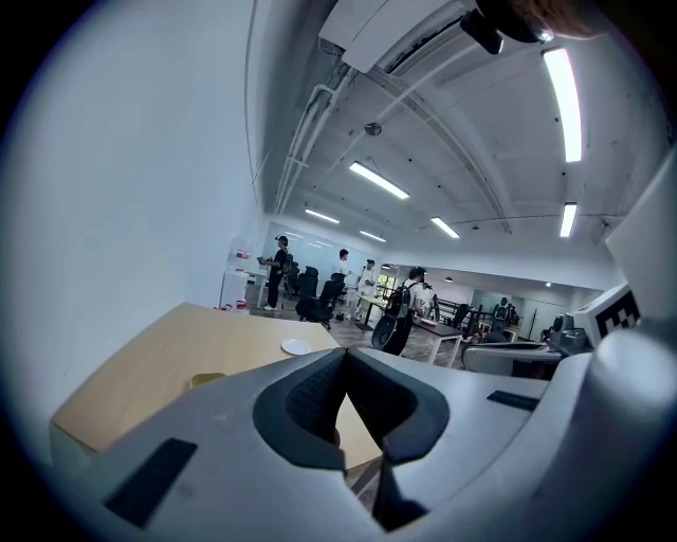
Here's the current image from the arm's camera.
Query: I'd like the distance from the camera to the point at (325,188). Answer in metres.
Result: 4.45
Query: I'd like the distance from the camera to the point at (310,311). Answer in metres.
Result: 2.47
Query: I'd like the distance from the camera to the point at (214,205). Answer in metres.
Result: 0.96
Query: I'd like the distance from the camera to the point at (352,131). Answer in metres.
Result: 2.16
